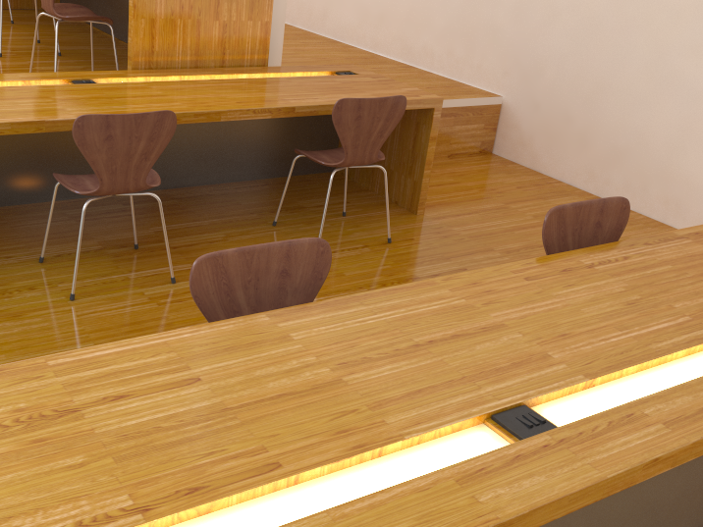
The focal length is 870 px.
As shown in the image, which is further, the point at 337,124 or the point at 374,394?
the point at 337,124

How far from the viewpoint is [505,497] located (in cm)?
144

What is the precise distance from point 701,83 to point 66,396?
13.0ft

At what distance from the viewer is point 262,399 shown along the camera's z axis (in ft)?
5.27

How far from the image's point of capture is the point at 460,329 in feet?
6.49

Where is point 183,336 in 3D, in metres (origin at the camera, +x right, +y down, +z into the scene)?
(-0.35, 0.15, 1.78)

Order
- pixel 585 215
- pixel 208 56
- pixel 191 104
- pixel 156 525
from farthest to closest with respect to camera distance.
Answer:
1. pixel 208 56
2. pixel 191 104
3. pixel 585 215
4. pixel 156 525

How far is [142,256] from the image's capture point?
11.7 feet

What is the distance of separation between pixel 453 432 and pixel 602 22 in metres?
3.91

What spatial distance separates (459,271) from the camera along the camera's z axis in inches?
152

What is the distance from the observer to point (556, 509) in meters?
1.47

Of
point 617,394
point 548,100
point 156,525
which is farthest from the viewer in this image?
point 548,100

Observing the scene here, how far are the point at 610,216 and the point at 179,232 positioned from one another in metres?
1.93

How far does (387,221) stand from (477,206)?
87 cm

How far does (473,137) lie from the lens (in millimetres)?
5594

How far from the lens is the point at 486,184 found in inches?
201

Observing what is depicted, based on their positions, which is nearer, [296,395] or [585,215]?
[296,395]

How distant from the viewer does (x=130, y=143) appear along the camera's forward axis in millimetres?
3042

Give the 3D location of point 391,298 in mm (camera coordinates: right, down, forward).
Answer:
(93, 84, 2078)

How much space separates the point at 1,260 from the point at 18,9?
3996 mm

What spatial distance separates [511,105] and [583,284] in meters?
3.46

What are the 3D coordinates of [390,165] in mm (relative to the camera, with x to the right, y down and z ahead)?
(201, -513, 4572)

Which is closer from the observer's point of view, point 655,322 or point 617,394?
point 617,394
